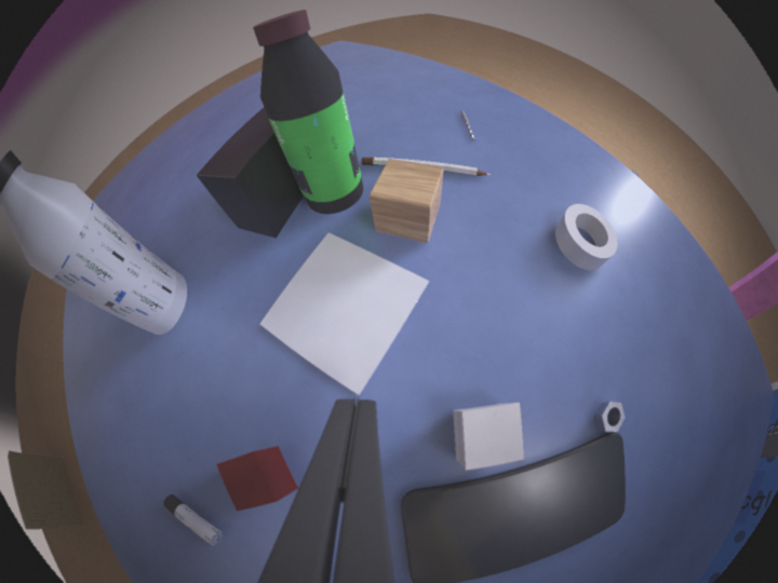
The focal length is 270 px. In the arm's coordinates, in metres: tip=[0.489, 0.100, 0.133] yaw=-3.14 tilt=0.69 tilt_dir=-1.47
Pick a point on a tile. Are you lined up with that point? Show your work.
Tile: pixel (344, 310)
Going straight down, the gripper lands at: (376, 406)
Error right in the image ≈ -0.022 m
Error up in the image ≈ 0.059 m
Image right, in the arm's axes = (cos(yaw), sin(yaw)) = (cos(-3.14), sin(-3.14)) = (-1.000, -0.002)
Image up, in the arm's axes = (-sin(yaw), cos(yaw)) = (0.002, -1.000)
Move = error right * image right + error up * image up = -0.022 * (-1.000, -0.002) + 0.059 * (0.002, -1.000) = (0.022, -0.059) m
Goal = tip + move = (0.489, 0.100) + (0.022, -0.059) = (0.511, 0.041) m
Length of the move = sqrt(0.022^2 + (-0.059)^2) = 0.063 m
Lined up (within 0.02 m)? 0.063 >= 0.02, so no
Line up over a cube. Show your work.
Cube: pixel (488, 435)
Going straight down, the gripper lands at: (376, 406)
Error right in the image ≈ 0.057 m
Error up in the image ≈ -0.016 m
Image right, in the arm's axes = (cos(yaw), sin(yaw)) = (cos(-3.14), sin(-3.14)) = (-1.000, -0.002)
Image up, in the arm's axes = (-sin(yaw), cos(yaw)) = (0.002, -1.000)
Move = error right * image right + error up * image up = 0.057 * (-1.000, -0.002) + (-0.016) * (0.002, -1.000) = (-0.057, 0.016) m
Goal = tip + move = (0.489, 0.100) + (-0.057, 0.016) = (0.432, 0.116) m
Length of the move = sqrt((-0.057)^2 + 0.016^2) = 0.059 m
Lined up before the move (within 0.02 m)? 0.059 >= 0.02, so no
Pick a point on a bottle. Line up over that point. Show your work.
Bottle: pixel (308, 113)
Going straight down, the gripper lands at: (376, 406)
Error right in the image ≈ -0.032 m
Error up in the image ≈ 0.143 m
Image right, in the arm's axes = (cos(yaw), sin(yaw)) = (cos(-3.14), sin(-3.14)) = (-1.000, -0.002)
Image up, in the arm's axes = (-sin(yaw), cos(yaw)) = (0.002, -1.000)
Move = error right * image right + error up * image up = -0.032 * (-1.000, -0.002) + 0.143 * (0.002, -1.000) = (0.032, -0.143) m
Goal = tip + move = (0.489, 0.100) + (0.032, -0.143) = (0.521, -0.043) m
Length of the move = sqrt(0.032^2 + (-0.143)^2) = 0.147 m
Lined up before the move (within 0.02 m)? 0.147 >= 0.02, so no
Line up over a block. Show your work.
Block: pixel (406, 199)
Going straight down, the gripper lands at: (376, 406)
Error right in the image ≈ 0.020 m
Error up in the image ≈ 0.116 m
Image right, in the arm's axes = (cos(yaw), sin(yaw)) = (cos(-3.14), sin(-3.14)) = (-1.000, -0.002)
Image up, in the arm's axes = (-sin(yaw), cos(yaw)) = (0.002, -1.000)
Move = error right * image right + error up * image up = 0.020 * (-1.000, -0.002) + 0.116 * (0.002, -1.000) = (-0.020, -0.116) m
Goal = tip + move = (0.489, 0.100) + (-0.020, -0.116) = (0.469, -0.016) m
Length of the move = sqrt((-0.020)^2 + (-0.116)^2) = 0.118 m
Lined up before the move (within 0.02 m)? 0.118 >= 0.02, so no
